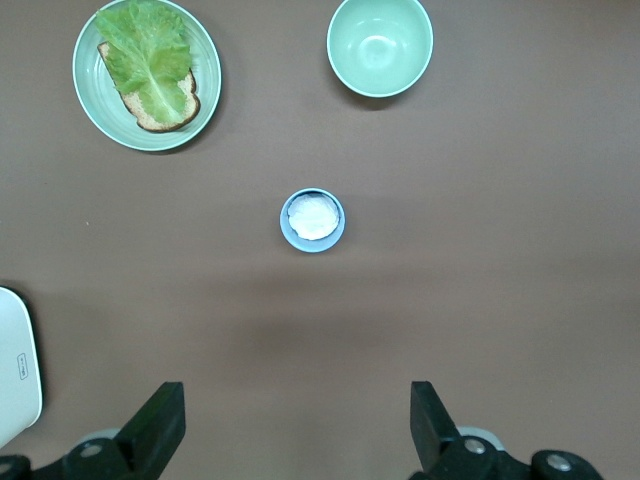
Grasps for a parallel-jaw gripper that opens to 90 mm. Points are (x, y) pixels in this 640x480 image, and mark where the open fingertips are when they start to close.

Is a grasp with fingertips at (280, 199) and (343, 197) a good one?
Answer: Yes

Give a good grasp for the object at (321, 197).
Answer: [[292, 190], [347, 221]]

